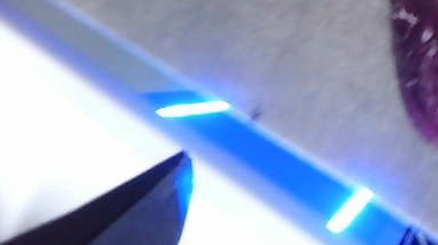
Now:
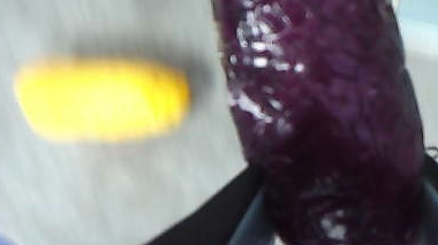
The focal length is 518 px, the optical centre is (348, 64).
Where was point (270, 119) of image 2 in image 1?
moved
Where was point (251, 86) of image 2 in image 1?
moved
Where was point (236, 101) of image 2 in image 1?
moved
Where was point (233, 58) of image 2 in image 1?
moved
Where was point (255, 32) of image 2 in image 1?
moved
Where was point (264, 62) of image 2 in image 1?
moved
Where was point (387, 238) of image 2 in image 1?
moved
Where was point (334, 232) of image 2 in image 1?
moved
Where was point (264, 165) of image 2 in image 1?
on the gripper
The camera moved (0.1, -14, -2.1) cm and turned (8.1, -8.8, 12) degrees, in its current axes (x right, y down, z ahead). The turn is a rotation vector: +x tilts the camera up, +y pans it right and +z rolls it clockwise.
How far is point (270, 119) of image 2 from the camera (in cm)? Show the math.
Same point in image 1: it moved, so can't triangulate
Depth ≈ 9.9 cm
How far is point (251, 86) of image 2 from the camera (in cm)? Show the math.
Same point in image 1: it moved, so can't triangulate
Depth ≈ 9.8 cm
